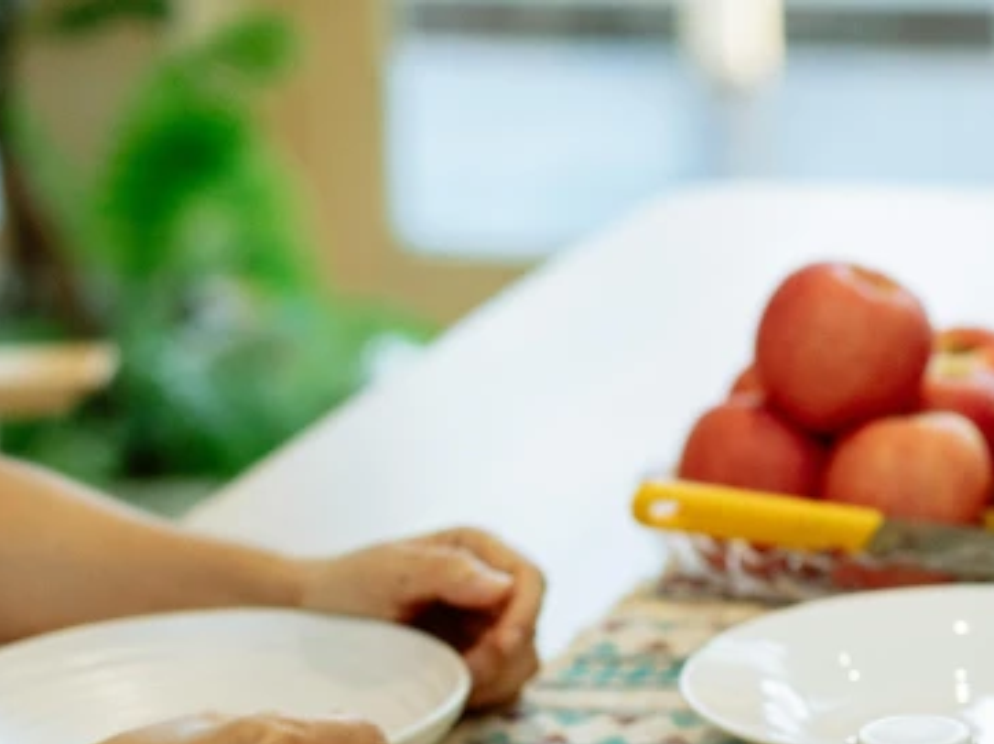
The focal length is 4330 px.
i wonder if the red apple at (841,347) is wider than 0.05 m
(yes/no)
Yes.

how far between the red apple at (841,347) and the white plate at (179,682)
Somewhere around 0.32 m.

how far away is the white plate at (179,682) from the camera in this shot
Estimated at 1.73 m.

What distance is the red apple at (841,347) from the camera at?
Depth: 1.84 m.

